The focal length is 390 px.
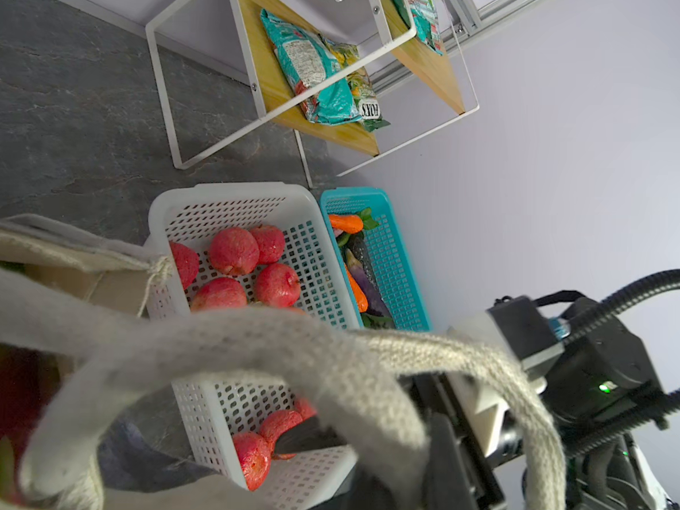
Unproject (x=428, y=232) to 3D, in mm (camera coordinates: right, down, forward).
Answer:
(199, -48, 828)

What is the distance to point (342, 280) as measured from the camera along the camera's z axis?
1.967 ft

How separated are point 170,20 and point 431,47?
0.378m

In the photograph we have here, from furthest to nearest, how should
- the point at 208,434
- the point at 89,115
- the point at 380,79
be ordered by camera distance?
1. the point at 380,79
2. the point at 89,115
3. the point at 208,434

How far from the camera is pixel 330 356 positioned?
74mm

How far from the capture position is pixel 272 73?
0.499 meters

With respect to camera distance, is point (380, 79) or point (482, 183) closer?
point (482, 183)

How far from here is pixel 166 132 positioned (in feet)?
1.822

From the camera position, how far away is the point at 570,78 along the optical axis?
25.59 inches

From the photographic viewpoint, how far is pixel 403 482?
7.4cm

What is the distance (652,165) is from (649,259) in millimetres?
156

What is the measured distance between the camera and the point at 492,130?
2.412ft

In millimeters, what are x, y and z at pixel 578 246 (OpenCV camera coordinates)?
(451, -15, 668)

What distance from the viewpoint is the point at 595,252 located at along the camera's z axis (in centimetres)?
65.4

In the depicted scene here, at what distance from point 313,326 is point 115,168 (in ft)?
1.616

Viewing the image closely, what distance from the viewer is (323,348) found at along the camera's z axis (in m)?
0.075

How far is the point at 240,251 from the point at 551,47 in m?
0.657

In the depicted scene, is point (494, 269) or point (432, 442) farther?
point (494, 269)

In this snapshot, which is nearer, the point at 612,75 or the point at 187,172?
the point at 187,172

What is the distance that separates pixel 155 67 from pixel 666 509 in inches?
28.71

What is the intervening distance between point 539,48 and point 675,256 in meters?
0.434

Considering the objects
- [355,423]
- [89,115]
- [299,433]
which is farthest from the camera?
[89,115]

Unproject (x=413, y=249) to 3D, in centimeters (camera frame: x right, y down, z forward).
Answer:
(17.0, -1.4, 85.0)
